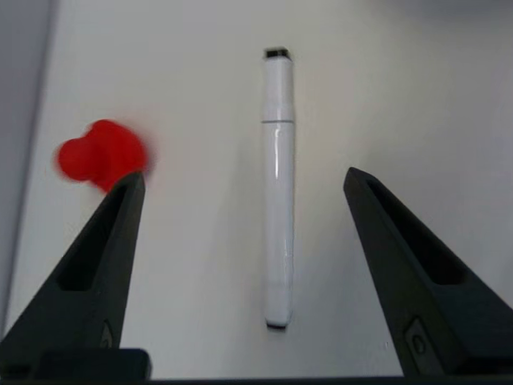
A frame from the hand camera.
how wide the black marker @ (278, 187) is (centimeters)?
around 1.7cm
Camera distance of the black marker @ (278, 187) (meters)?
around 0.204m
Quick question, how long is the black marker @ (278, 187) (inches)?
around 6.6in
